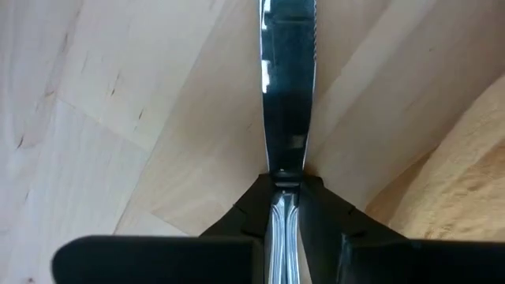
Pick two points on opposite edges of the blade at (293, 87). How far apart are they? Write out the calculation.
Actual span ≈ 1.7 cm
Edges: (262, 87), (313, 87)
Span in the image = 313 - 262 = 51 px
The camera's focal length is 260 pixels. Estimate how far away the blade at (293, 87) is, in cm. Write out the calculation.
Distance = focal length · actual span / span in the image = 260 · 1.7 / 51 = 8.7 cm
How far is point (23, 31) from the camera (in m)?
0.095
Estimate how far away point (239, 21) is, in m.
0.084
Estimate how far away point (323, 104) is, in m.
0.088
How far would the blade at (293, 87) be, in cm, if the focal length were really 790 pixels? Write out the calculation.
Distance = focal length · actual span / span in the image = 790 · 1.7 / 51 = 26.3 cm
